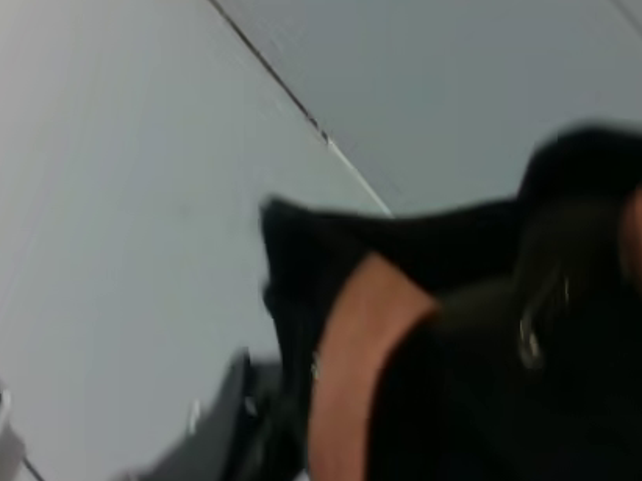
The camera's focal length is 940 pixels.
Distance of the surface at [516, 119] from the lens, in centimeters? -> about 74.3 cm
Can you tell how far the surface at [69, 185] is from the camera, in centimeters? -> about 90.6 cm
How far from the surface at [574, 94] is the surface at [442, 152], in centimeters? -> about 17.9 cm
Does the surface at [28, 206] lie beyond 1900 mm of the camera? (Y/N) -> N
